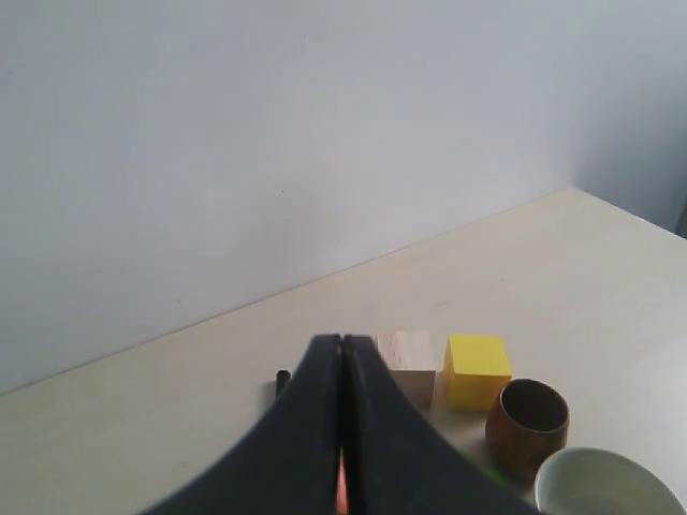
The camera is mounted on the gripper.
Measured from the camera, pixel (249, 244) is 700 millimeters away.
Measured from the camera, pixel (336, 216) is 758 millimeters away.
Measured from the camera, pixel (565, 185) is 1037 millimeters away.
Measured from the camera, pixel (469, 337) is 612 millimeters away.
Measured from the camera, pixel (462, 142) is 825 millimeters away.
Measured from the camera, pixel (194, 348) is 678 millimeters away.
